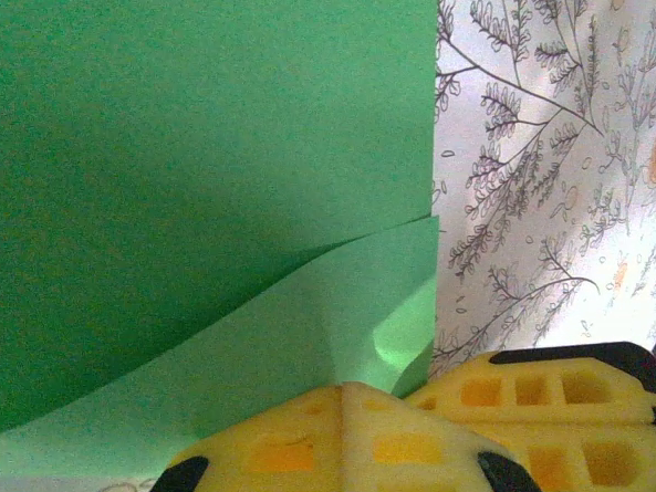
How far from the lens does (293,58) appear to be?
7.0cm

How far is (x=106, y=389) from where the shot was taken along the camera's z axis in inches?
2.55

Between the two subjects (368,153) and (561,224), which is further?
(561,224)

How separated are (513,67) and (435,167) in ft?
0.12

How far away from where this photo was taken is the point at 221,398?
0.08 metres

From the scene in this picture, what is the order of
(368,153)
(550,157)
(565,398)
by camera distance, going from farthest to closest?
1. (550,157)
2. (565,398)
3. (368,153)

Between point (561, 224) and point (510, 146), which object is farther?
point (561, 224)

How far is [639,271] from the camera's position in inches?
9.41

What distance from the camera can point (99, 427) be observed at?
0.215 feet

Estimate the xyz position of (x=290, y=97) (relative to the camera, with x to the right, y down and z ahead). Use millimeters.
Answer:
(-6, -25, 72)

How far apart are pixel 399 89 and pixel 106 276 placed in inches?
2.50

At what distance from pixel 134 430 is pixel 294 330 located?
32 millimetres

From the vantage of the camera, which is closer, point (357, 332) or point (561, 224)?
point (357, 332)

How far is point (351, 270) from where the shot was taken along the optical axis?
9.0cm

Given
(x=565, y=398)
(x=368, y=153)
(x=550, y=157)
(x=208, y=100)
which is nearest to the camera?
(x=208, y=100)

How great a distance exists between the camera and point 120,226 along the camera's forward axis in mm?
61

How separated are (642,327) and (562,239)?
0.593 feet

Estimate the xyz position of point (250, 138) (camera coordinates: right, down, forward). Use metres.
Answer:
(-0.012, -0.017, 0.069)

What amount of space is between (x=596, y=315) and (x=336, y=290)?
7.20 inches

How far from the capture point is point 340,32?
7.5 cm

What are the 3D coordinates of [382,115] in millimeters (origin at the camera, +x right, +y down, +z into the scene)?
(11, -26, 85)

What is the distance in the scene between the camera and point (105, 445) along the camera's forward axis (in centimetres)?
6.7

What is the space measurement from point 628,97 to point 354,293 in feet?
0.47
